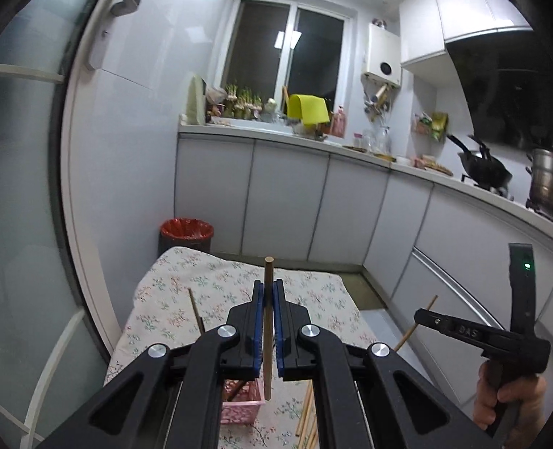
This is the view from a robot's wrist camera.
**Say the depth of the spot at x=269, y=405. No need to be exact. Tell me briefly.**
Somewhere near 307 millimetres.

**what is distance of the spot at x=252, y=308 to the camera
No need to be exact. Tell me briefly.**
Around 93 millimetres.

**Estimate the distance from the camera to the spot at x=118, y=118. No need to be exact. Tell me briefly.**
About 460 millimetres.

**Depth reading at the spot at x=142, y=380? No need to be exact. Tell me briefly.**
Around 50 millimetres.

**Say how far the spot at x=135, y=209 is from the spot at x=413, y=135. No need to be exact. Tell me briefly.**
Roughly 1794 millimetres in a straight line.

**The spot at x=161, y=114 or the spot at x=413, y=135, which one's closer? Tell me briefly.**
the spot at x=161, y=114

